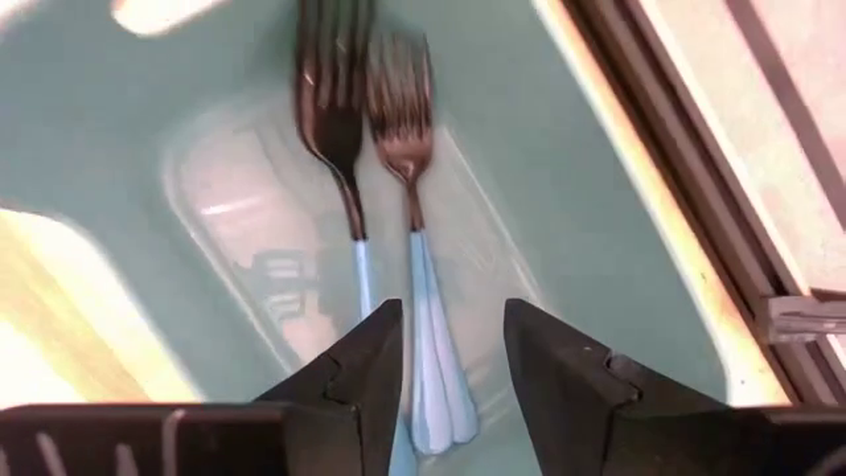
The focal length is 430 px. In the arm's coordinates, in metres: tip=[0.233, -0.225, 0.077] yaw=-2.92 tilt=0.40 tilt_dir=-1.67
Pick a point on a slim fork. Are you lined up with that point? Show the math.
Slim fork: at (444, 418)
Going straight down, the gripper lands at: (422, 287)
Gap right in the image ~ 0.010 m
Gap up in the image ~ -0.056 m
Image right, in the arm's axes = (cos(yaw), sin(yaw)) = (cos(-2.92), sin(-2.92)) = (-0.976, -0.220)
Image up, in the arm's axes = (-sin(yaw), cos(yaw)) = (0.220, -0.976)
Move = gap right * image right + gap up * image up = 0.010 * (-0.976, -0.220) + (-0.056) * (0.220, -0.976) = (-0.022, 0.052) m
Goal = tip + move = (0.233, -0.225) + (-0.022, 0.052) = (0.211, -0.173) m
Distance to move = sqrt((-0.022)**2 + 0.052**2) = 0.056 m
Lined up (within 0.02 m)? 0.056 >= 0.02, so no
